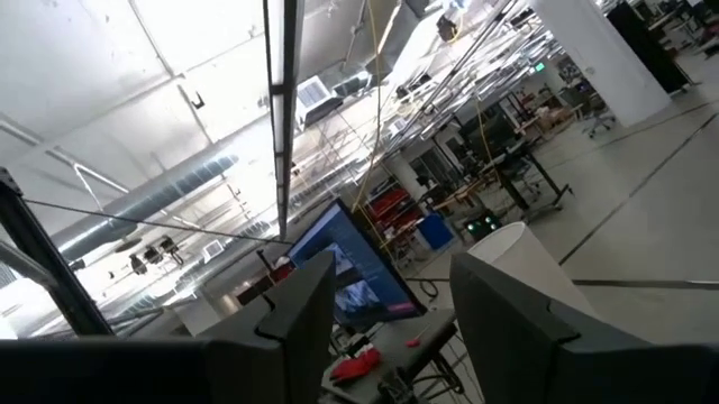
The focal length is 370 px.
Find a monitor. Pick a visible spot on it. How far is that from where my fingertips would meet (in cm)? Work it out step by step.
Where the fingertips would meet: at (395, 266), depth ≈ 10.9 cm
Monitor: at (375, 299), depth ≈ 121.7 cm
Forward = object depth - fingertip depth = 121.7 - 10.9 = 110.8 cm
Right of the fingertips ≈ 4.2 cm
Down from the fingertips ≈ 29.8 cm
Straight-line distance = √(forward² + right² + down²) = √(110.8² + 4.2² + 29.8²) = 114.8 cm
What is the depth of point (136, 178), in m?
3.65
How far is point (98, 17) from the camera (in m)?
2.16
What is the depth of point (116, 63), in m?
2.48
